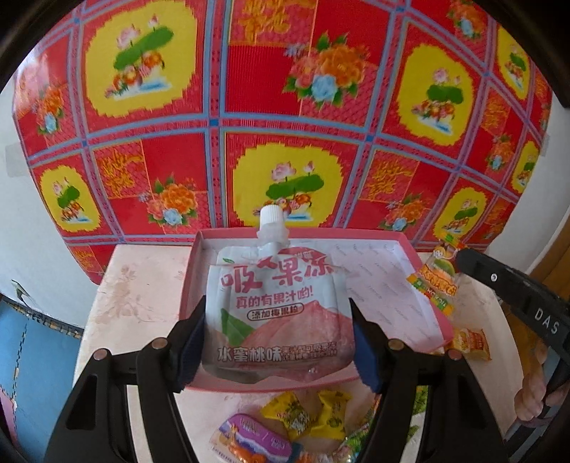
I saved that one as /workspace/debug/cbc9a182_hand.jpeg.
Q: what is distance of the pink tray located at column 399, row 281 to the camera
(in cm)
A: 25.2
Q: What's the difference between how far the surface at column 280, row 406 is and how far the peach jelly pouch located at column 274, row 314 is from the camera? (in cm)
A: 4.0
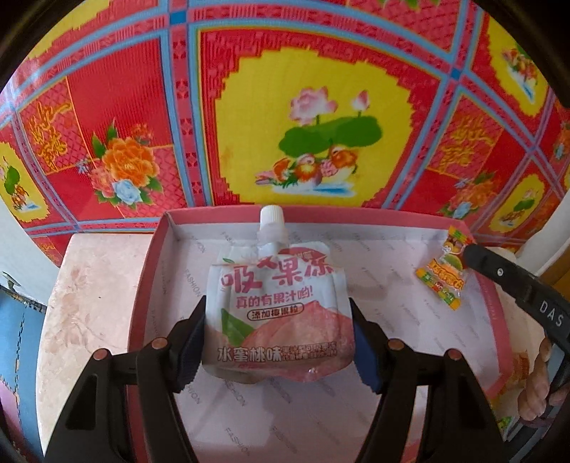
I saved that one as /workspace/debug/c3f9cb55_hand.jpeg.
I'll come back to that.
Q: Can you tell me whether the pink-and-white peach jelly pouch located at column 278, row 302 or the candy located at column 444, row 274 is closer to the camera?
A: pink-and-white peach jelly pouch
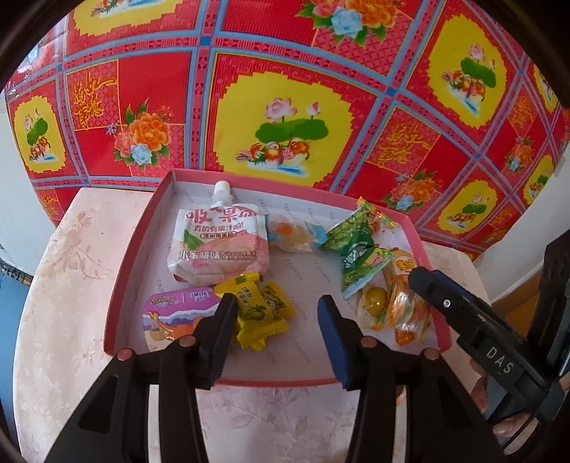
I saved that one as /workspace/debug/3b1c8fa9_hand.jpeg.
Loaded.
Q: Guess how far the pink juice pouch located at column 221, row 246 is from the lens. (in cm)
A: 14.7
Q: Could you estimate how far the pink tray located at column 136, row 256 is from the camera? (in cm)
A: 13.5
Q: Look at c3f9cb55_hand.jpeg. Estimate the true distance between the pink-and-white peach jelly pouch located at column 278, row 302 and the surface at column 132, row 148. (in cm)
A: 12.2
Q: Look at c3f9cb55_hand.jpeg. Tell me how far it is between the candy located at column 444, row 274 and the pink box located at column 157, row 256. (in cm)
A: 20.9
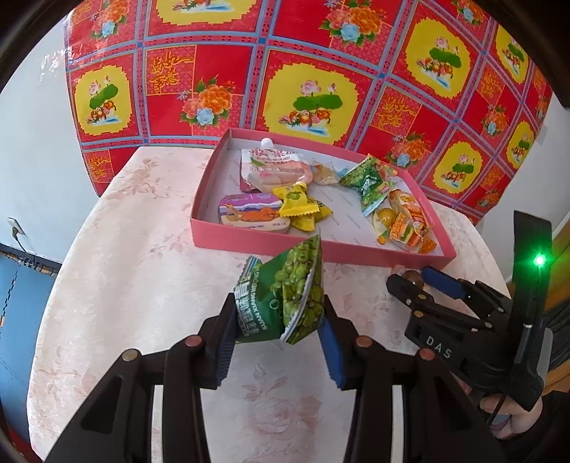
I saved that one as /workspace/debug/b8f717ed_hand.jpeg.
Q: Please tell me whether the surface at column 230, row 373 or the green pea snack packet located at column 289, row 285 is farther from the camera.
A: surface at column 230, row 373
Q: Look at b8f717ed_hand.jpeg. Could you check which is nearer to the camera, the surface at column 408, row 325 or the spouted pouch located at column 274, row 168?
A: surface at column 408, row 325
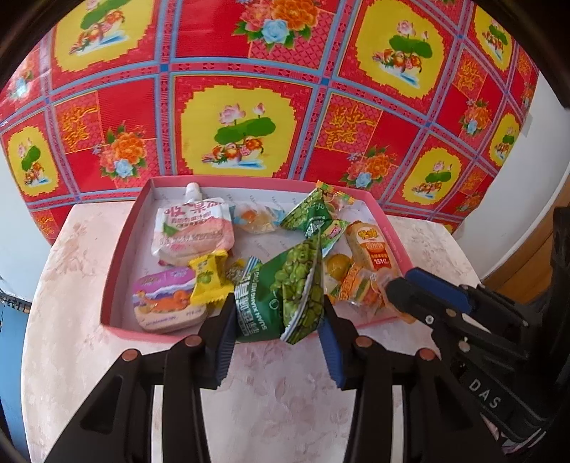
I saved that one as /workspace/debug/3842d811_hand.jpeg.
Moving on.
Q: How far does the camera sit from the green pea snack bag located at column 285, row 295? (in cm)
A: 9.4
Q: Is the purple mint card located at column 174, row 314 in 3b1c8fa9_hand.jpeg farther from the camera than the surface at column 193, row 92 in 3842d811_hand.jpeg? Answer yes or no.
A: No.
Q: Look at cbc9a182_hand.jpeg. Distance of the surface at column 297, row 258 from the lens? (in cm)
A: 11.3
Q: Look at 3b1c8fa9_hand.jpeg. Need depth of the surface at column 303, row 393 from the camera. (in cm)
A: 12.8
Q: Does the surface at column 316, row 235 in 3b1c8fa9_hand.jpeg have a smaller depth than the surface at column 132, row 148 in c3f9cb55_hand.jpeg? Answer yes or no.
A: No.
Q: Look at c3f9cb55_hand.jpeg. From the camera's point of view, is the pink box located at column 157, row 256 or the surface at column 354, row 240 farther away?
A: surface at column 354, row 240
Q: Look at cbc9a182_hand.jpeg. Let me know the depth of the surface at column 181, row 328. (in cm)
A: 8.2
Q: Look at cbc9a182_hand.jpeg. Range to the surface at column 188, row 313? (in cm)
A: 18.6
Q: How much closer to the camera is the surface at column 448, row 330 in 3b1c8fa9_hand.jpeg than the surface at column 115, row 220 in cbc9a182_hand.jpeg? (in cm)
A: 7.3
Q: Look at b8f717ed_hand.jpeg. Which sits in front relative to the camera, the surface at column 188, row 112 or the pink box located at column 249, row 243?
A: pink box located at column 249, row 243
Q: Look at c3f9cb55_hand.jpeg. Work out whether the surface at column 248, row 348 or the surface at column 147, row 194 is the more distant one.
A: surface at column 147, row 194
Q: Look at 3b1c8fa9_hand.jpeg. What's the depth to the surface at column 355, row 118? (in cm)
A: 15.1
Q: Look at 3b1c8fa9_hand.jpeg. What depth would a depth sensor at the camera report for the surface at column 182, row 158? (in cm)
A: 17.8
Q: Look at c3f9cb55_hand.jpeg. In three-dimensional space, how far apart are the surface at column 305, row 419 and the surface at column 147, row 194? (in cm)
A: 17.8
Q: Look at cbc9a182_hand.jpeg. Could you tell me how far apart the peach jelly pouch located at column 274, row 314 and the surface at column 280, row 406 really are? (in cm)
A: 10.4
